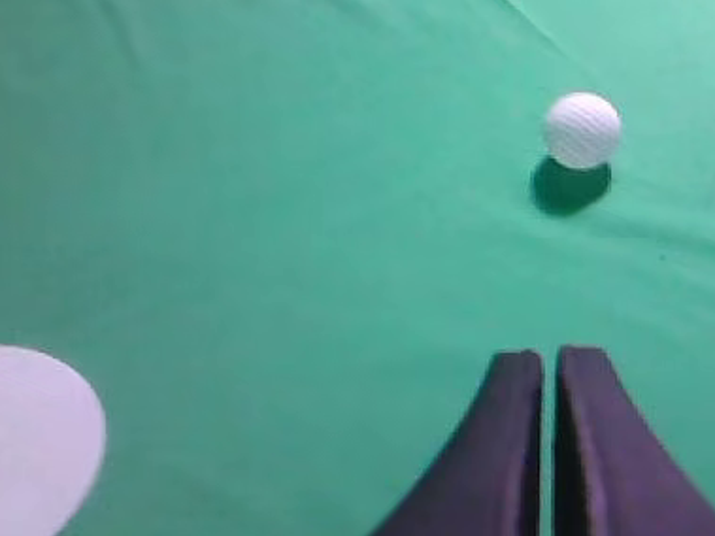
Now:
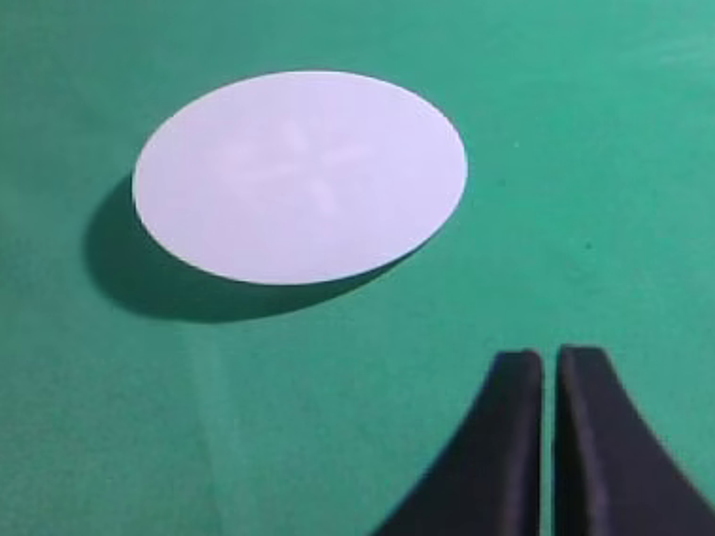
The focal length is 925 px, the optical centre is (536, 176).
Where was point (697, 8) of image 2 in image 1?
[297, 186]
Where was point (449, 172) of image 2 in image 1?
[84, 430]
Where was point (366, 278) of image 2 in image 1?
out of view
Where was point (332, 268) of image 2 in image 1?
out of view
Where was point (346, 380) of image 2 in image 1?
out of view
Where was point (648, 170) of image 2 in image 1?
[270, 376]
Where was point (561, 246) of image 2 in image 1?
[200, 479]
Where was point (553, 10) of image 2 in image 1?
[164, 215]
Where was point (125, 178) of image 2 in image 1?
out of view
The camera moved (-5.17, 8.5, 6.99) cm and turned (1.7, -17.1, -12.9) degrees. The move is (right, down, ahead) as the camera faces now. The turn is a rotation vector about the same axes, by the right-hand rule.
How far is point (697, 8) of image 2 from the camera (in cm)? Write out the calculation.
In image 1: (297, 186)
Lens distortion: small
Corrected for the turn = (297, 186) rotated by (-1.7, 17.1, 12.9) degrees = (577, 191)
Shift in y = 191 - 8 = 183 px
Pixels from centre = 191 - 176 = 15 px
Depth = (focal length * move down - pixels from centre * move ahead) / shift = (925 * 8.5 - 15 * 6.99) / 183 = (7862.5 - 104.85) / 183 = 7757.65 / 183 = 42.4 cm
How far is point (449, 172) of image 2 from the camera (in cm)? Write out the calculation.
In image 1: (84, 430)
Lens distortion: small
Corrected for the turn = (84, 430) rotated by (-1.7, 17.1, 12.9) degrees = (344, 365)
Shift in y = 365 - 172 = 193 px
Pixels from centre = 365 - 176 = 189 px
Depth = (focal length * move down - pixels from centre * move ahead) / shift = (925 * 8.5 - 189 * 6.99) / 193 = (7862.5 - 1321.11) / 193 = 6541.39 / 193 = 33.9 cm
